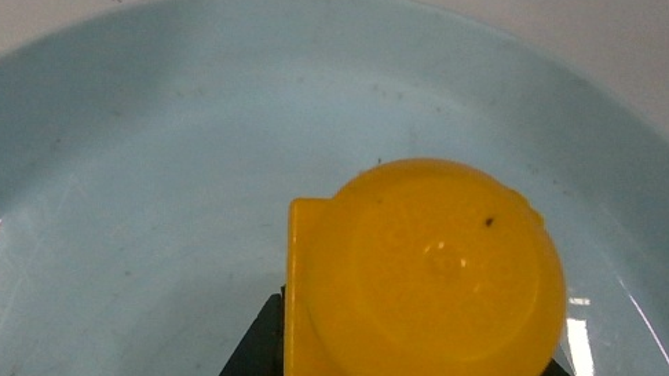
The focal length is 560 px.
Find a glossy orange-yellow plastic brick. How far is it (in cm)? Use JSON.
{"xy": [423, 320], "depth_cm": 6.0}
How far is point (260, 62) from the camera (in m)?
0.13
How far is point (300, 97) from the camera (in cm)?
12.6
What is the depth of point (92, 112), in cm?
11.6
